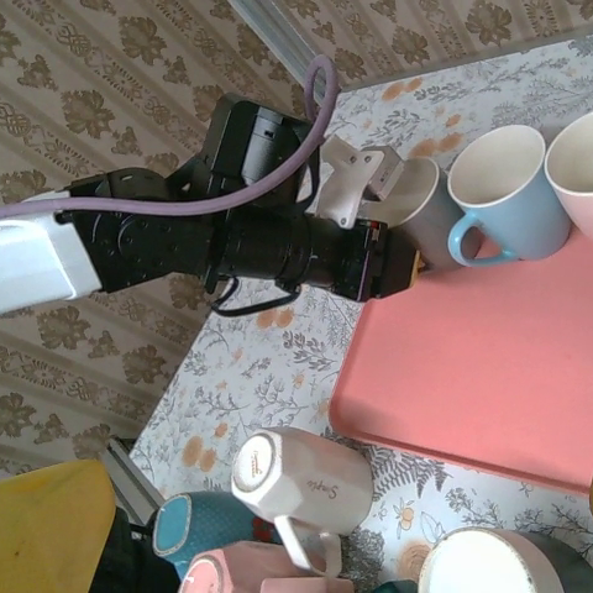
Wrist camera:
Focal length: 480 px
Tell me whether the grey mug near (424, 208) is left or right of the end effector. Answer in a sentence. The grey mug near (424, 208) is positioned to the gripper's right.
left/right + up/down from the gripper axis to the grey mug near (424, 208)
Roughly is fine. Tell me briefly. You'd move 7 cm to the right and 4 cm down.
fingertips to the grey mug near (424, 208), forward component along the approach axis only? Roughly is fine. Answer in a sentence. Along where the gripper points, the separation between its tips and the grey mug near (424, 208) is 35 cm.
